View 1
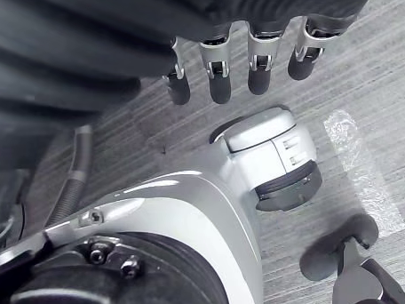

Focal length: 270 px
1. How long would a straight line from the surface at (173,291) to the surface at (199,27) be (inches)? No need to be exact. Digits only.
4
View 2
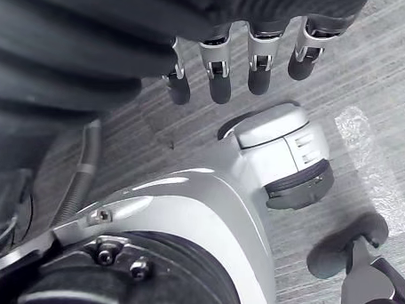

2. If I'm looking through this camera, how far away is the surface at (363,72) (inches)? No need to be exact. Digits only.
22
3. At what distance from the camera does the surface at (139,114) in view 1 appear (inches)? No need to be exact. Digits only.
27
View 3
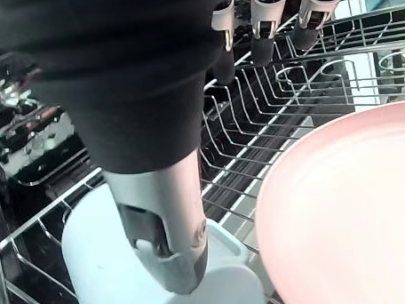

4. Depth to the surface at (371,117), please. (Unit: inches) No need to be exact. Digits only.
9
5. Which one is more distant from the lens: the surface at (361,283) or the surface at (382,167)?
surface at (382,167)
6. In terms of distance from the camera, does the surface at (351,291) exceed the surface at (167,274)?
Yep
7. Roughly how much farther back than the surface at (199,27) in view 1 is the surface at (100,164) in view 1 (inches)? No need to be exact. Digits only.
26
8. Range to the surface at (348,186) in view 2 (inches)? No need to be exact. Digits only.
23
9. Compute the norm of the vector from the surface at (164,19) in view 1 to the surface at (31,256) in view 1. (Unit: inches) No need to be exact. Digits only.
5
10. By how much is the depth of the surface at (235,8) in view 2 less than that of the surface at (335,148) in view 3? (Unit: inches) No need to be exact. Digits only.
6
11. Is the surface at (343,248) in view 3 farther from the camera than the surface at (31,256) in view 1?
Yep
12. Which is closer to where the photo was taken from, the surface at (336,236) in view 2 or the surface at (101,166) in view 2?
surface at (336,236) in view 2
